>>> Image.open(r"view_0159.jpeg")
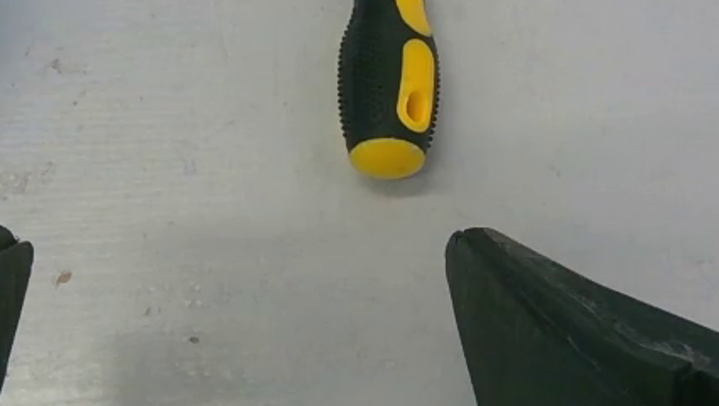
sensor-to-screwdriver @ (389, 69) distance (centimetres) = 20.9
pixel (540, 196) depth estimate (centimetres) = 22.8
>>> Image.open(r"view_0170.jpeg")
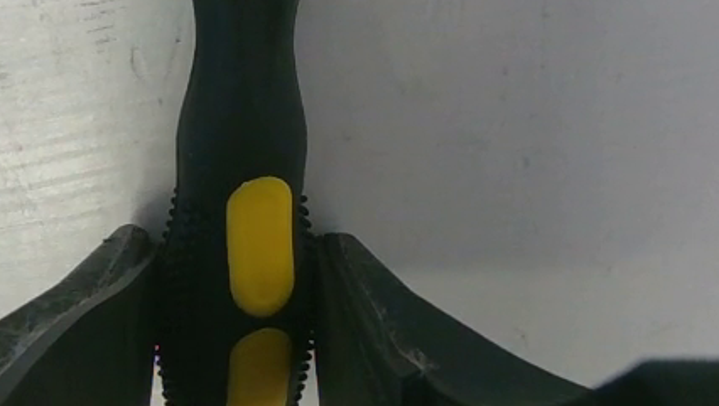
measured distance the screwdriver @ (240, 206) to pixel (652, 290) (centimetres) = 9.4
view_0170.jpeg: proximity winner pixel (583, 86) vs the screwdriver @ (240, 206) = screwdriver @ (240, 206)
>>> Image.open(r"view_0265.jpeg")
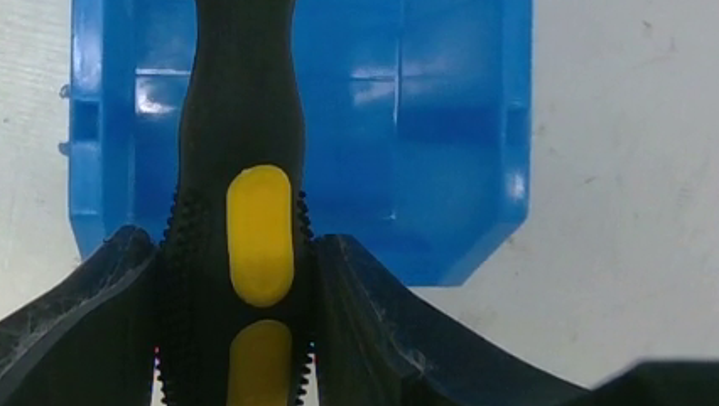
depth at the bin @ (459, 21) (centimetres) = 28.7
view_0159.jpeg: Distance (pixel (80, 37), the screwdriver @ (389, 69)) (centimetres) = 10.7
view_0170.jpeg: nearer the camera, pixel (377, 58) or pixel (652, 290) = pixel (377, 58)
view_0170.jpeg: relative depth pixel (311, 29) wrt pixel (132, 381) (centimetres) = 5.6
